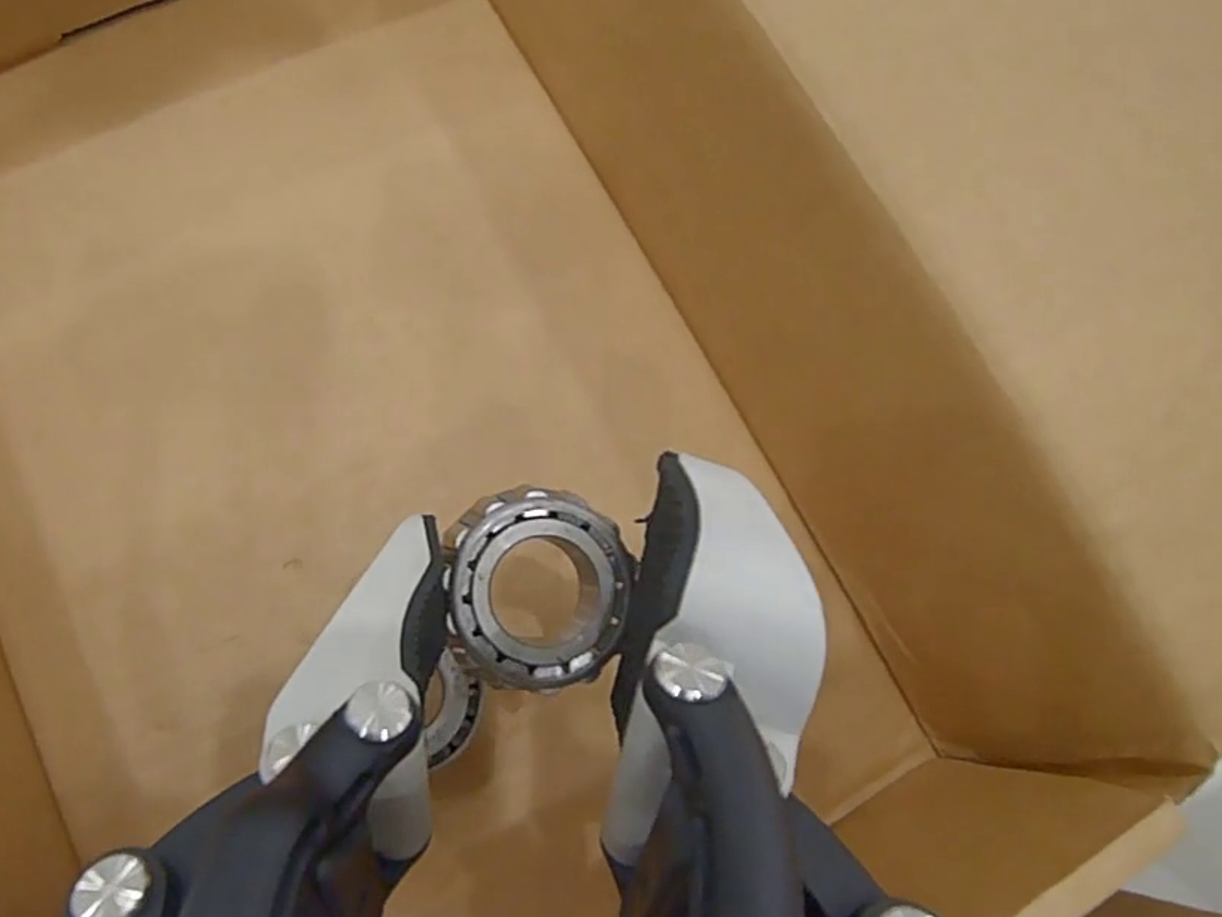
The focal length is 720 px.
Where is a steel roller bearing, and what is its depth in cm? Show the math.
Position in the image: (520, 516)
Edge pixels: (528, 689), (548, 490)
Size in pixels = √((548 − 528)² + (689 − 490)²) = 200 px
True size ≈ 3.4 cm
Depth = focal length × true size / size in pixels = 720 × 3.4 / 200 = 12.2 cm
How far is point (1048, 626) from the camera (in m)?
0.130
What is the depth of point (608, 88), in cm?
18.4
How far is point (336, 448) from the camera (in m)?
0.184
